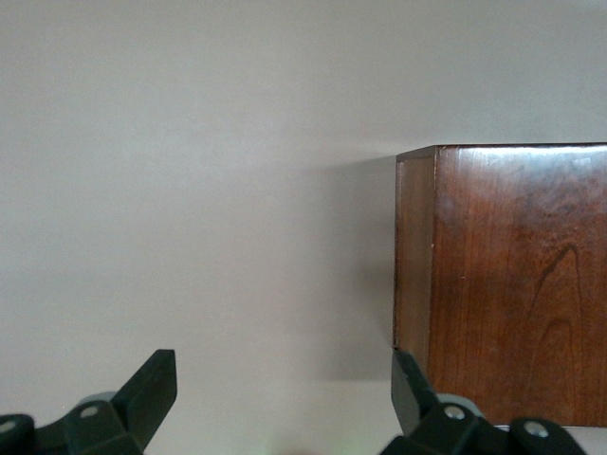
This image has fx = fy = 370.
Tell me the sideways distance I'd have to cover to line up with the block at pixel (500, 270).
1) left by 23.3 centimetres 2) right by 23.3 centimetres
2) right by 23.3 centimetres
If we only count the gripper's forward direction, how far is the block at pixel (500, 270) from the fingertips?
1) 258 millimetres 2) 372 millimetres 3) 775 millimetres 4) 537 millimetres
1) 258 millimetres
